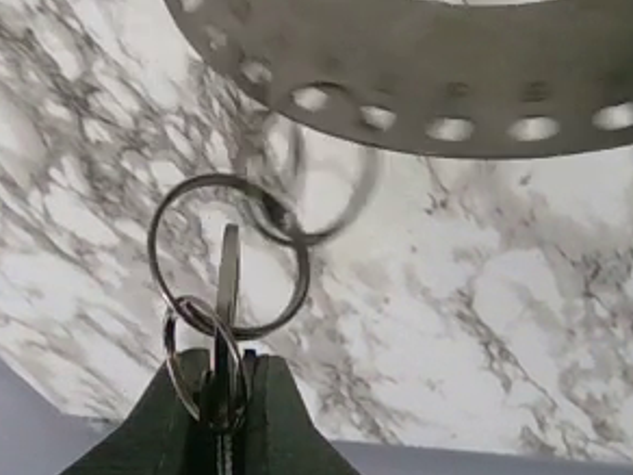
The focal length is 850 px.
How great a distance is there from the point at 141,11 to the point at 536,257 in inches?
8.77

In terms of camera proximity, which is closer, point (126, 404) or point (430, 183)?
point (430, 183)

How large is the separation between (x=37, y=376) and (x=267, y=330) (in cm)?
31.2

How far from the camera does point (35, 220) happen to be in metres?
0.554

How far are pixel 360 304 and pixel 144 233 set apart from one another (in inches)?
5.54

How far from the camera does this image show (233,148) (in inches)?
17.15

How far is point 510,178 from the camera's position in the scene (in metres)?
0.392

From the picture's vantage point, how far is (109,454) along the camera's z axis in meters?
0.093

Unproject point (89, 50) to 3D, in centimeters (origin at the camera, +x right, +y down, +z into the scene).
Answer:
(-11.1, -9.1, 41.2)

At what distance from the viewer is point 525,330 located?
0.478 metres

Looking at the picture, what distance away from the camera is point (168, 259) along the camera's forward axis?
53.8 centimetres

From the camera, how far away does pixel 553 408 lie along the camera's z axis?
0.532 metres

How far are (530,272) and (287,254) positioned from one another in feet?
0.451

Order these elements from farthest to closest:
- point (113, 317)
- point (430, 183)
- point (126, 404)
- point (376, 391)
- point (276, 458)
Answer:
point (126, 404) → point (113, 317) → point (376, 391) → point (430, 183) → point (276, 458)

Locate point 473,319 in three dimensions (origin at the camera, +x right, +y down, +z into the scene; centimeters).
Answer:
(8.8, 4.7, 48.4)

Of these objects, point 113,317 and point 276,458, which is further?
point 113,317

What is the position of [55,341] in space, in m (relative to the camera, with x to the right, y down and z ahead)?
(-0.219, 0.087, 0.698)

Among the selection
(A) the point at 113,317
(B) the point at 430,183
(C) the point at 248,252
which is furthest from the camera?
(A) the point at 113,317

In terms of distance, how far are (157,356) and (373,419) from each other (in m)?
0.175

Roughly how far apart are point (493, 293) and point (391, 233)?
0.065 m

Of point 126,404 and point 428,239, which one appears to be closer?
point 428,239

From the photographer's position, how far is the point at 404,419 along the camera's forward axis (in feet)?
1.986

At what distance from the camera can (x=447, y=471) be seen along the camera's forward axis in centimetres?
67.1
